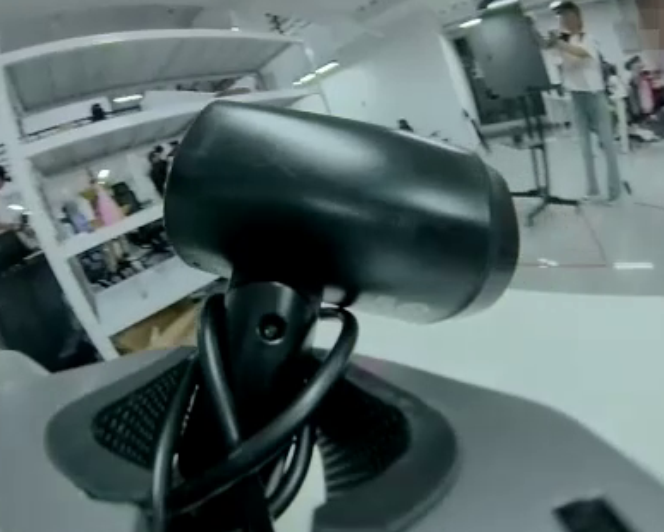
Quick one: point (42, 79) or the dryer seen at (335, 208), which is farther out from the camera? Reply in plain English. Don't guess: give 'None' if it isn't shown.
Point (42, 79), I'd say.
